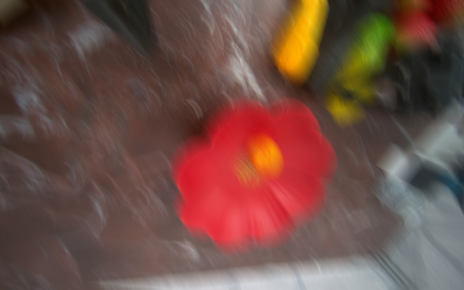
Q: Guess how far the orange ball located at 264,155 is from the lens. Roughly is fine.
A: 24 cm
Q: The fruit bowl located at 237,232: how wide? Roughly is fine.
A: 25 cm
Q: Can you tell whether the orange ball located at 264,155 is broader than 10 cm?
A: Nope
